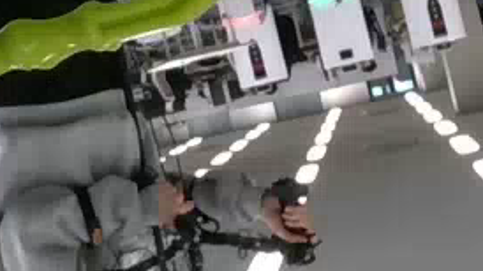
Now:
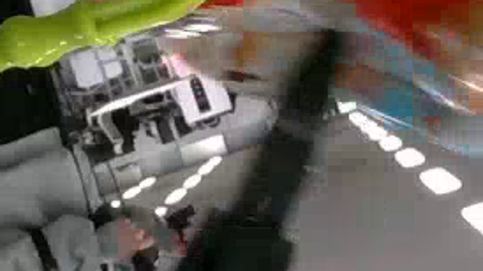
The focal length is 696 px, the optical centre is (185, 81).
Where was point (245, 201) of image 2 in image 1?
moved
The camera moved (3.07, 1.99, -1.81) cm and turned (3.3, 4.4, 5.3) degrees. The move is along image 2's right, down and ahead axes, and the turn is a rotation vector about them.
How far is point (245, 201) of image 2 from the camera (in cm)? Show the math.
In image 1: it moved, so can't triangulate
Depth by eye ≈ 33.4 cm
